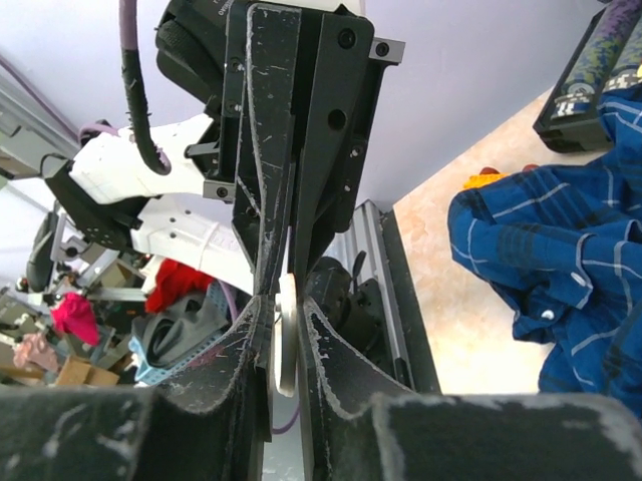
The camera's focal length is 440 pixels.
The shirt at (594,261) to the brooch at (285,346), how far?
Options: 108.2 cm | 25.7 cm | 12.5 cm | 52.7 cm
25.7 cm
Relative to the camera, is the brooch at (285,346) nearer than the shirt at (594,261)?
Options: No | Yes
Yes
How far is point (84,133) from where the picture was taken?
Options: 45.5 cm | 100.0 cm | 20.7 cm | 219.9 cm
45.5 cm
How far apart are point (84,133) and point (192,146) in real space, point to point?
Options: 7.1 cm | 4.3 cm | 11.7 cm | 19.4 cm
19.4 cm
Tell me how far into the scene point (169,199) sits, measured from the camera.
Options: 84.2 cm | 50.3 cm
50.3 cm
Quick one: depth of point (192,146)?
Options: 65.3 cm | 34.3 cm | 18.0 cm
34.3 cm
